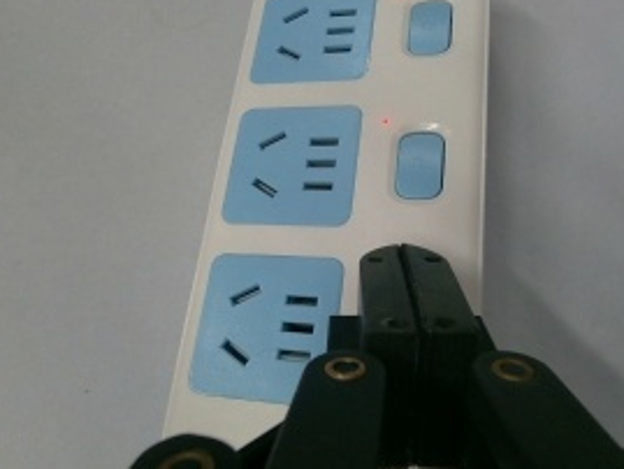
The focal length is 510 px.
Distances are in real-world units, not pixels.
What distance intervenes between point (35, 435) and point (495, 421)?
0.152 meters

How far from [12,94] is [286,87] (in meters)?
0.140

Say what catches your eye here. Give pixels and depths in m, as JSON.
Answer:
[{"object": "power strip", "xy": [367, 145], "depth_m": 0.126}]

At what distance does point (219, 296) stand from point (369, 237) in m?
0.039

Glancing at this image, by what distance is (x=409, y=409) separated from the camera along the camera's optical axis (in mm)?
74

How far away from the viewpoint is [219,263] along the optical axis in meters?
0.127

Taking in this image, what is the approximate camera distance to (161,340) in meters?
0.159

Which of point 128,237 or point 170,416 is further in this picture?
point 128,237

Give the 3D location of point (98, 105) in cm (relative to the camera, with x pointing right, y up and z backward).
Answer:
(-8.1, 4.9, -20.0)

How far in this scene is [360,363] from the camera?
0.232 ft

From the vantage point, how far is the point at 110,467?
0.490ft

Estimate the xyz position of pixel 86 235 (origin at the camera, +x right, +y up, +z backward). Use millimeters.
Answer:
(-78, -1, -180)

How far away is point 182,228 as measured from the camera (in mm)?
170

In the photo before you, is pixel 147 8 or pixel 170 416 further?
pixel 147 8

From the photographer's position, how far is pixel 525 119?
0.490 feet

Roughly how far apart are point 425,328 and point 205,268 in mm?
71

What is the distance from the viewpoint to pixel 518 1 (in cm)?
16.4

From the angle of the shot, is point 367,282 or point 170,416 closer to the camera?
point 367,282
